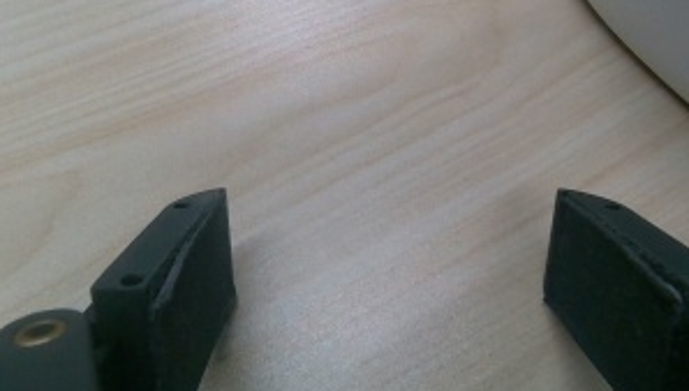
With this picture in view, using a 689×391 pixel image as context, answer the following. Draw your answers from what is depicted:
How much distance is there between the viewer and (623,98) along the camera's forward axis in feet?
0.47

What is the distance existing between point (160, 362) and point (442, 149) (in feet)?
0.30

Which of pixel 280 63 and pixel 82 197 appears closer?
pixel 82 197

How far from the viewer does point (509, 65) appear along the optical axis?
148mm

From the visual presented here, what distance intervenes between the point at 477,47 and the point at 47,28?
13.2 cm

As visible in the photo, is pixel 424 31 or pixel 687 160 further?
pixel 424 31

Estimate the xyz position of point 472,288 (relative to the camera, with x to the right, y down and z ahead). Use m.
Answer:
(0.029, 0.021, 0.115)

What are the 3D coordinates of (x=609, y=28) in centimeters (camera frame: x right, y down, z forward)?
(8.3, -5.2, 15.6)

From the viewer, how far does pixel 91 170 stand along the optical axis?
129 millimetres

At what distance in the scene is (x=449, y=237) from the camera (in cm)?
12.1

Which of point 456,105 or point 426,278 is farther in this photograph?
point 456,105

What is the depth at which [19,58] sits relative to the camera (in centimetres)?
14.7

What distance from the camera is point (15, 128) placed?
0.443 feet

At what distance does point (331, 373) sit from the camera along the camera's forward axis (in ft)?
0.35

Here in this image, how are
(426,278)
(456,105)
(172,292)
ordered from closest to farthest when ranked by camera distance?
(172,292) < (426,278) < (456,105)

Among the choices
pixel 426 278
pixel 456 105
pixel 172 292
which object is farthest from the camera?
pixel 456 105

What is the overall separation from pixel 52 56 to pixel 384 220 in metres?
0.11

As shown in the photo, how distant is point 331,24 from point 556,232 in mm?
96

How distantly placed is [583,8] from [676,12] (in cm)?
3.0

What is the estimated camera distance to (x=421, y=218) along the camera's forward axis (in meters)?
0.12

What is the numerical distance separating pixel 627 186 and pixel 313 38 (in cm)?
9.7

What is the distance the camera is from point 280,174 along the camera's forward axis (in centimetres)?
12.9

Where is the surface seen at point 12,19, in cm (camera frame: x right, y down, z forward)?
(-10.4, -5.5, 15.5)
